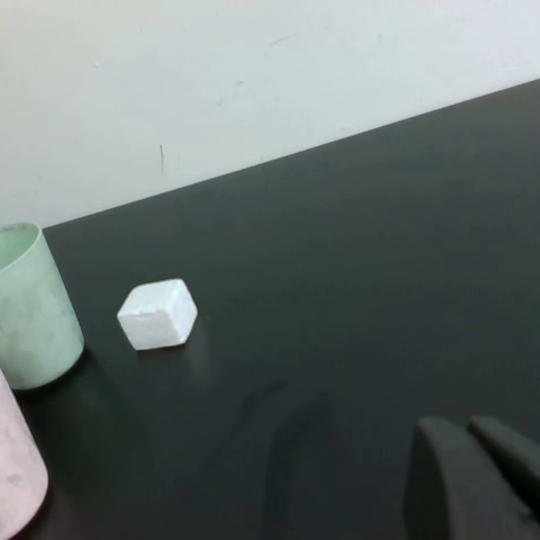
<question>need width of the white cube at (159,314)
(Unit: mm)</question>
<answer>around 46 millimetres</answer>
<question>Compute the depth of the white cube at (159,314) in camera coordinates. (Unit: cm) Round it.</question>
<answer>around 38 centimetres</answer>
